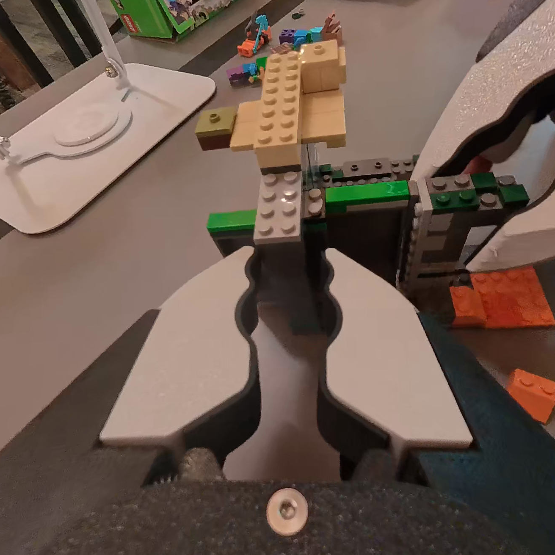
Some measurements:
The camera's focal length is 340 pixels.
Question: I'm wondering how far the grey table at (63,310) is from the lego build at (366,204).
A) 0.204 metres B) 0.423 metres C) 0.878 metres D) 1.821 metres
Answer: A)

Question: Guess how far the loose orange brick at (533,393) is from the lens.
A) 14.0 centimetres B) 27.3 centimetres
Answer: A)

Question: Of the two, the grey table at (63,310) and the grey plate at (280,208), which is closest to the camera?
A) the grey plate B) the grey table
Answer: A)

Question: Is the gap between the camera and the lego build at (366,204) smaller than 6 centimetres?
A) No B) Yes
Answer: A)

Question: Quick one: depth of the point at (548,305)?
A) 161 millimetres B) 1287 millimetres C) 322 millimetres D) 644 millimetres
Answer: A)

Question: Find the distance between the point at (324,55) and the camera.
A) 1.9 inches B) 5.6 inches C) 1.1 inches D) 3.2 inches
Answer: B)

